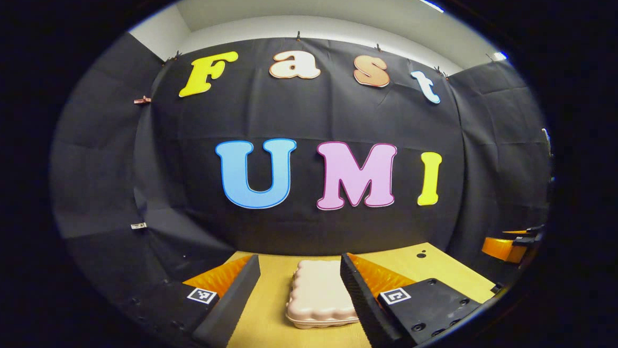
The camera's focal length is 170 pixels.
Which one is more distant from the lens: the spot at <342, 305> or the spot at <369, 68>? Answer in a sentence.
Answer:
From the camera's viewpoint, the farther of the spot at <342, 305> and the spot at <369, 68> is the spot at <369, 68>.
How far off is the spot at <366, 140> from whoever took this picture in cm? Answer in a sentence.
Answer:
The distance between the lens and the spot at <366, 140> is 70.0 centimeters.
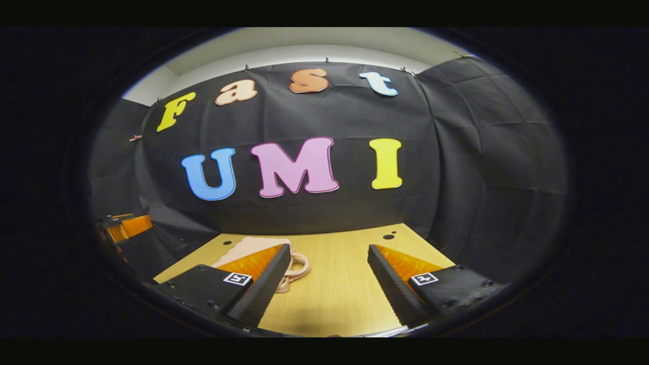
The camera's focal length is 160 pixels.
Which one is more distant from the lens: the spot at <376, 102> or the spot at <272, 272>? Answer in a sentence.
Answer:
From the camera's viewpoint, the farther of the spot at <376, 102> and the spot at <272, 272> is the spot at <376, 102>.
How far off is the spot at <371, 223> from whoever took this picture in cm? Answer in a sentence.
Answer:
The distance between the lens and the spot at <371, 223> is 76.8 centimeters.
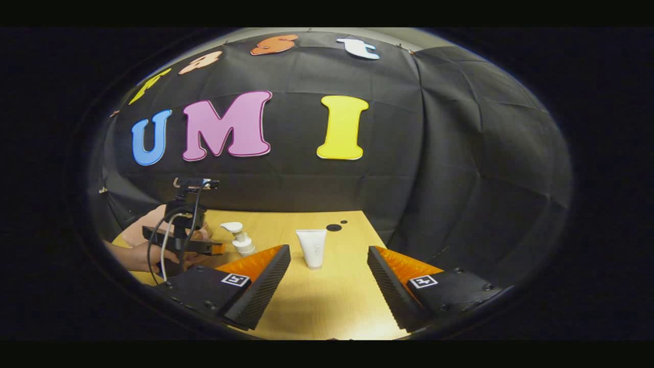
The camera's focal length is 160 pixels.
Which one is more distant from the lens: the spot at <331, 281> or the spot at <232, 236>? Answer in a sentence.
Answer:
From the camera's viewpoint, the farther of the spot at <331, 281> and the spot at <232, 236> is the spot at <232, 236>.
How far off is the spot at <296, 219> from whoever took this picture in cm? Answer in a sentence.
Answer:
The distance between the lens and the spot at <296, 219> is 57.9 centimeters.
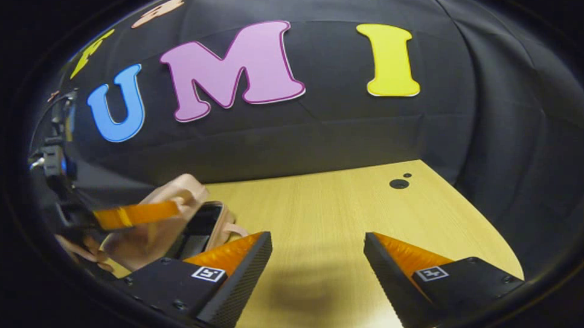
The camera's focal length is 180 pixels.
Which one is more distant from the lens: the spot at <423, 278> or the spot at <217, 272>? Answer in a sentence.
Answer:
From the camera's viewpoint, the farther of the spot at <423, 278> and the spot at <217, 272> is the spot at <217, 272>.
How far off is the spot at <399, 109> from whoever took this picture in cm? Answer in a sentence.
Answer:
The distance between the lens and the spot at <399, 109> is 42.2 centimeters.
